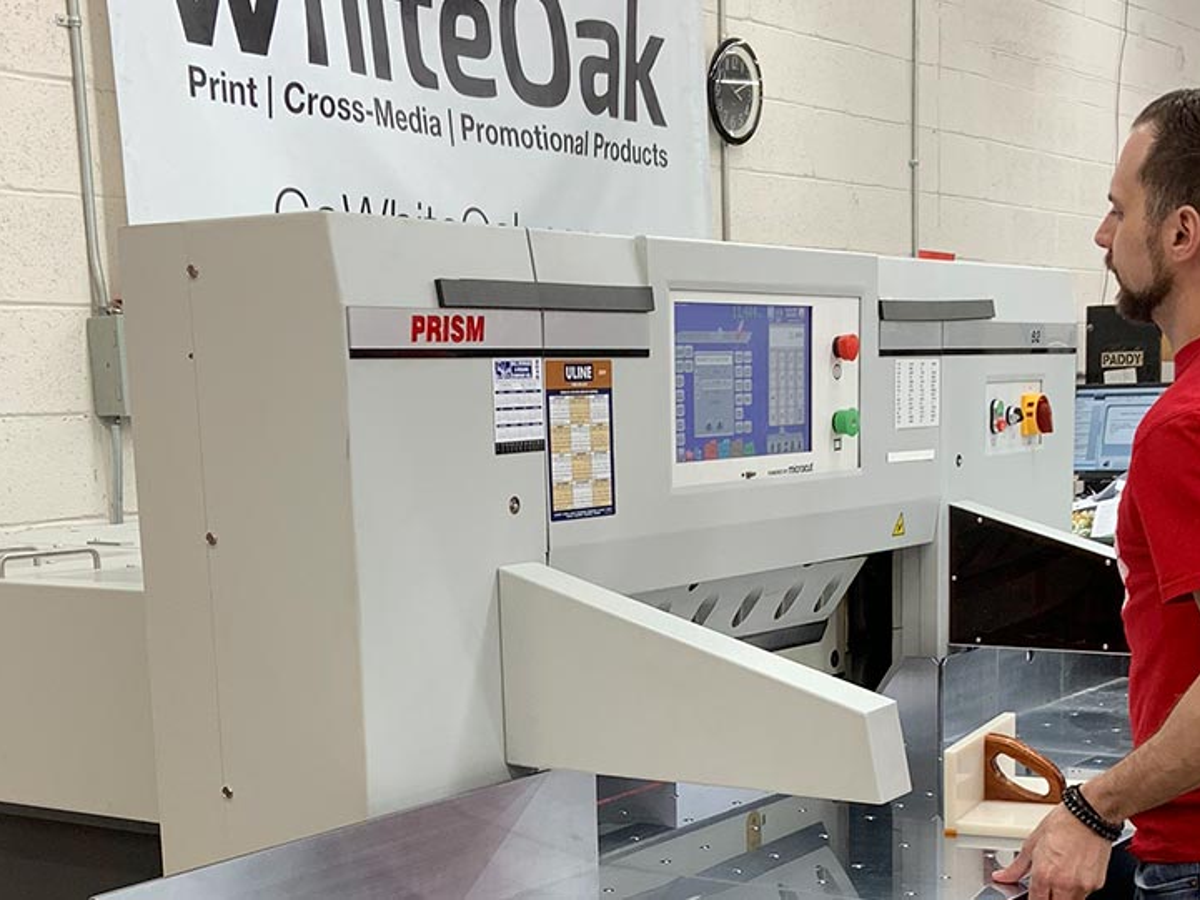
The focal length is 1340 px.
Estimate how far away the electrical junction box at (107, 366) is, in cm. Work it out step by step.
Opposite edges: (104, 313), (110, 419)
Real span ≈ 18.7 cm
Apparent span = sqrt((110 - 104)^2 + (419 - 313)^2) = 106 px
Depth = focal length * real span / apparent span = 1340 * 18.7 / 106 = 236.4 cm
